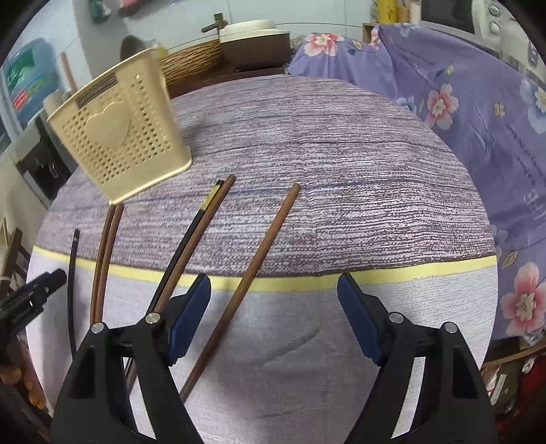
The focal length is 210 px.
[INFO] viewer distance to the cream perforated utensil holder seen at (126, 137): 6.8 inches
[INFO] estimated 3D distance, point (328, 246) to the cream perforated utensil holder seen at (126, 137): 9.0 inches
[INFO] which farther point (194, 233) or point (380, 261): point (194, 233)
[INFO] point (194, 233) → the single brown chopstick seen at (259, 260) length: 2.4 inches
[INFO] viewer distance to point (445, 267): 4.8 inches
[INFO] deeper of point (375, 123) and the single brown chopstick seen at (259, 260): point (375, 123)
